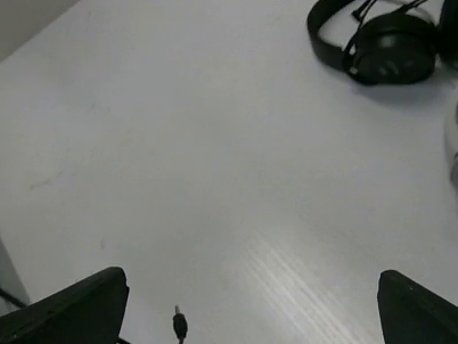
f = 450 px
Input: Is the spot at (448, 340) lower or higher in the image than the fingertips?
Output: The spot at (448, 340) is lower in the image.
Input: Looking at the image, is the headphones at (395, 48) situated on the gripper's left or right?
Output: Measured against the claw, the headphones at (395, 48) lies right.
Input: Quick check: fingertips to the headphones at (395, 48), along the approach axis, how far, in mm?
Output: Ignoring sideways offset, the headphones at (395, 48) is ahead of the fingertips along the gripper's pointing direction by 249 mm.
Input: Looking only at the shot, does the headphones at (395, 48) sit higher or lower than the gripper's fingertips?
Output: In the shot, the headphones at (395, 48) appears higher than the gripper's fingertips.
